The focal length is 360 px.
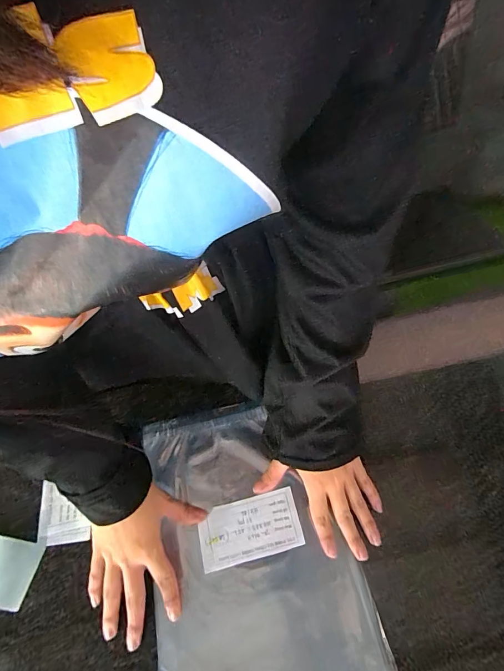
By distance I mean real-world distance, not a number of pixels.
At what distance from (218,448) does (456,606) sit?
27.6 centimetres

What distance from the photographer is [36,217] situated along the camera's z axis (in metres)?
0.154

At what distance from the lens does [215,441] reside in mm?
431

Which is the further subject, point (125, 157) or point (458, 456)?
point (458, 456)

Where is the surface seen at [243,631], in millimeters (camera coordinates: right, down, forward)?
(-8, 290, 356)

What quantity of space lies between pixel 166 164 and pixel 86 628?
437 mm

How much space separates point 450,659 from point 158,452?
0.340m

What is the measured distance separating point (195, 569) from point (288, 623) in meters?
0.106

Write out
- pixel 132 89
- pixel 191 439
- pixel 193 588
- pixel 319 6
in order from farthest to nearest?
1. pixel 191 439
2. pixel 193 588
3. pixel 319 6
4. pixel 132 89

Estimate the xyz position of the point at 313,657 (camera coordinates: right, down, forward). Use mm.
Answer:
(58, 300, 339)

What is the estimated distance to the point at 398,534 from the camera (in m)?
0.375

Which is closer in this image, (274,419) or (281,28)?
(281,28)

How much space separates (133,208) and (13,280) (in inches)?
3.05

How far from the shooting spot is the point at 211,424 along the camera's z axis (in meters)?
0.439

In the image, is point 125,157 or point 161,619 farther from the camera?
point 161,619

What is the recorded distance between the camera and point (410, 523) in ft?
1.245

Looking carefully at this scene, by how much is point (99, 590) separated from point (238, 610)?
0.139 meters

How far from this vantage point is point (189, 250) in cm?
14.5

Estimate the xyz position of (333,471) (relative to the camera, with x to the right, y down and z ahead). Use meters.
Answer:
(0.082, 0.138, 0.369)

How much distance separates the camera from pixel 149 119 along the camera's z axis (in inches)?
4.80

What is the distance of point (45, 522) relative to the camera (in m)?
0.402

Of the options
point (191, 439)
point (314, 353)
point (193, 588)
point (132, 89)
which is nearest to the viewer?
point (132, 89)

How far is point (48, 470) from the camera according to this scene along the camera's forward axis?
0.997ft
